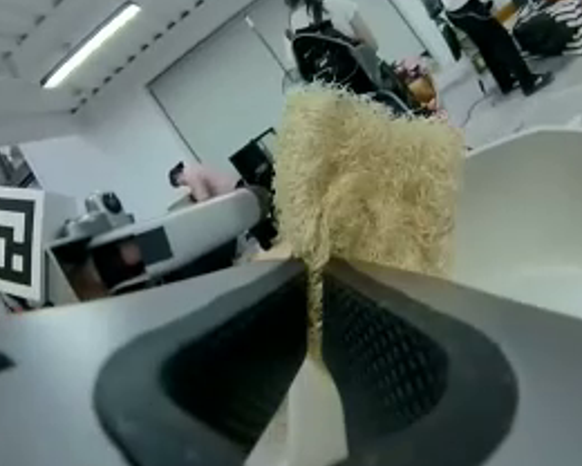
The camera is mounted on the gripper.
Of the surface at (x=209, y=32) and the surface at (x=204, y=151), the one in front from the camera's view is the surface at (x=209, y=32).
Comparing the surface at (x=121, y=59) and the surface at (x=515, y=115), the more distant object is the surface at (x=121, y=59).
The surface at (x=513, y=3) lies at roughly 2.8 m from the camera.
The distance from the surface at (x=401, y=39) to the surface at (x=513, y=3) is 1.5 m.
